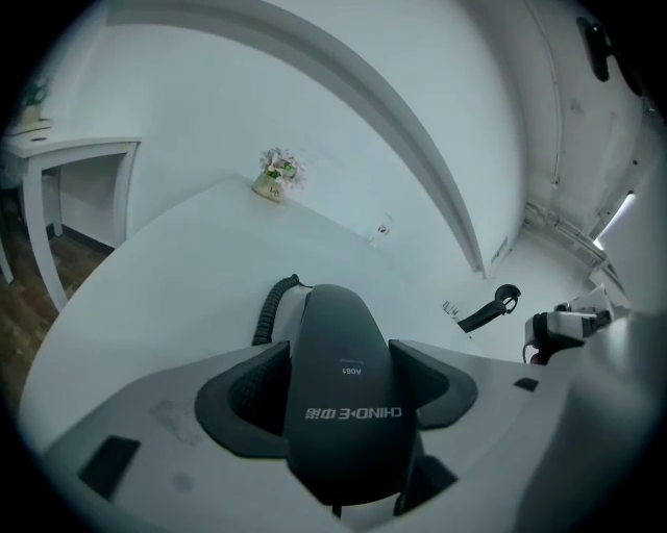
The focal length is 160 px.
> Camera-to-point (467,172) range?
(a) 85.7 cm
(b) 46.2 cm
(a)
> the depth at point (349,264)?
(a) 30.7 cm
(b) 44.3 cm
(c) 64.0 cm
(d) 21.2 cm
(b)
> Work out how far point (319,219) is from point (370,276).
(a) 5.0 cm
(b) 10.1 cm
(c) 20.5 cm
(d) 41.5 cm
(d)
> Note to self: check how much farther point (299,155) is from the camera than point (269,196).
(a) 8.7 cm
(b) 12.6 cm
(b)
